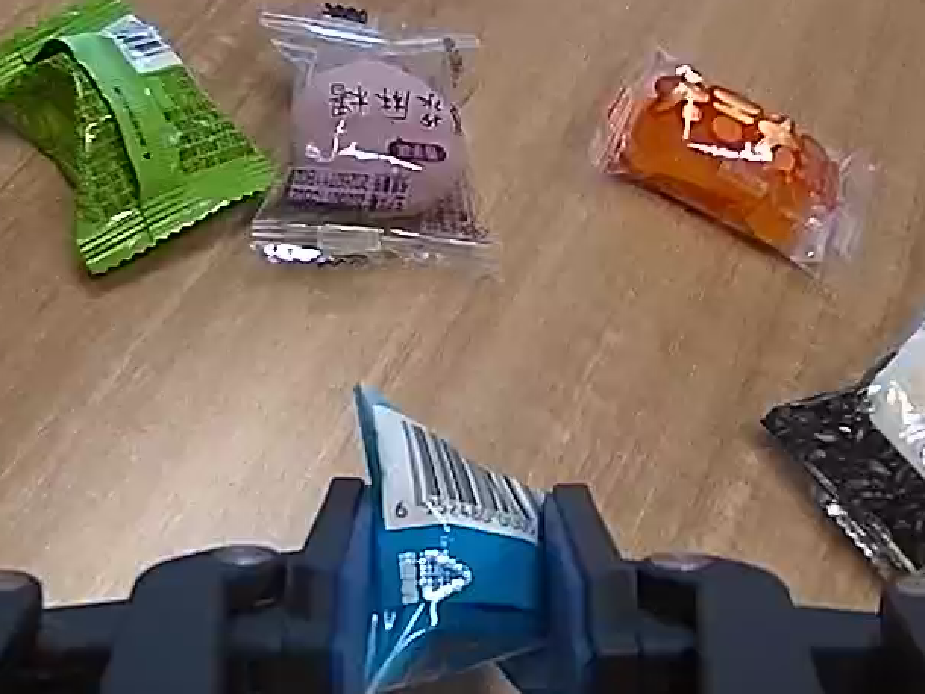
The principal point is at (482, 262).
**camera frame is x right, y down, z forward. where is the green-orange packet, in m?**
(-0.077, -0.033, 0.226)

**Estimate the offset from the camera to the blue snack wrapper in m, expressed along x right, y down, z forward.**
(-0.002, 0.041, 0.133)

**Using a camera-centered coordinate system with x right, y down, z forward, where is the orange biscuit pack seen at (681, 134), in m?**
(0.052, -0.026, 0.264)

